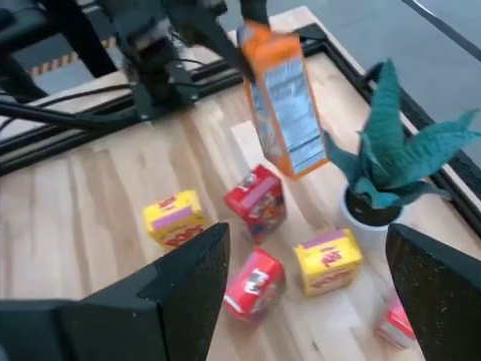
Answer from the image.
If a crop mistakenly cut the yellow box near (330, 256) out of the photo, which half was kept, left or right?
left
With x growing to the right, is centre_x minus the white pot near (370, 235)'s x greater than zero?
no
